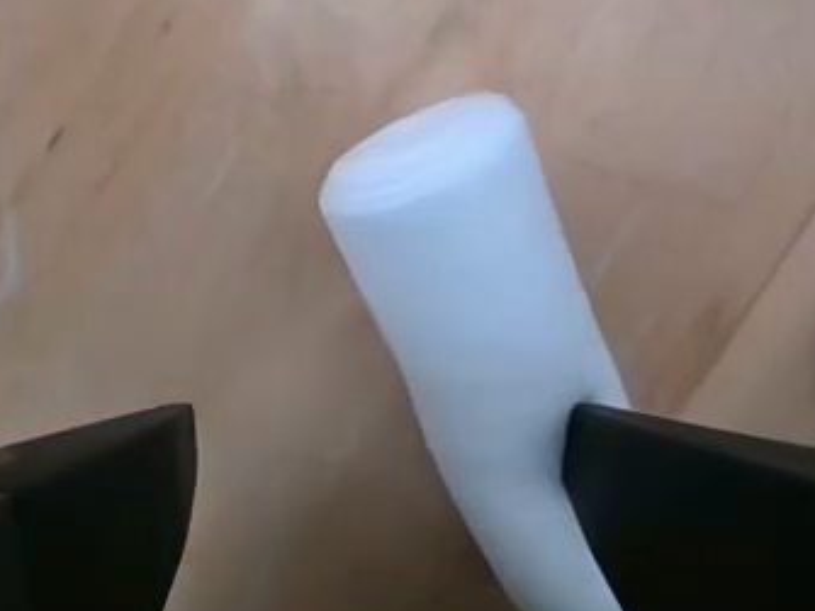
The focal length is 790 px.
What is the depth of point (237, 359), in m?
0.115
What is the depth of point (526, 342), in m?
0.101
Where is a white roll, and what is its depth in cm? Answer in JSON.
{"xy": [436, 203], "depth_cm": 9.2}
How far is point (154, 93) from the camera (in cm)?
10.4
